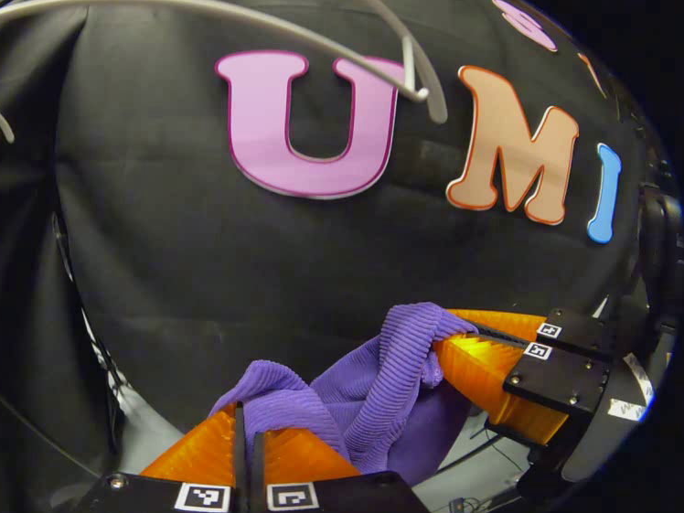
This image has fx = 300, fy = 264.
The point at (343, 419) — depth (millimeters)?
124 mm
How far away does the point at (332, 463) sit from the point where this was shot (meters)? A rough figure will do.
0.08 m
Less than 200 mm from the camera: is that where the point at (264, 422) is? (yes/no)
yes
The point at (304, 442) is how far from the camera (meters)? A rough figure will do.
0.09 m
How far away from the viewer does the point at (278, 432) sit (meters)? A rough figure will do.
0.10 m
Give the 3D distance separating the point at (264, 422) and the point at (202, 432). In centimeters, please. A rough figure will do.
3 cm
